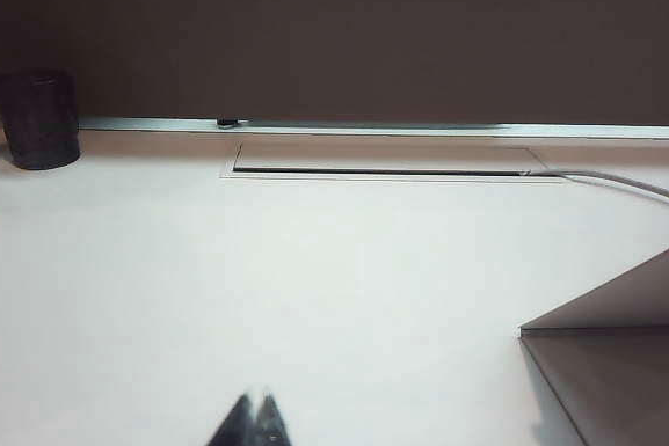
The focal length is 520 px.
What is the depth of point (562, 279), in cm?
41.6
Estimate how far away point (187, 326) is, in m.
0.359
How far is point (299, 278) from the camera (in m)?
0.413
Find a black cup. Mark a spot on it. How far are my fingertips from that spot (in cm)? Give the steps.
Where the fingertips would meet: at (261, 412), depth ≈ 21.8 cm
Black cup: at (40, 121), depth ≈ 59.2 cm
Forward = object depth - fingertip depth = 59.2 - 21.8 = 37.4 cm
Right of the fingertips ≈ -28.1 cm
Down from the fingertips ≈ -18.3 cm
Total distance = sqrt(forward^2 + right^2 + down^2) = sqrt(37.4^2 + (-28.1)^2 + (-18.3)^2) = 50.2 cm
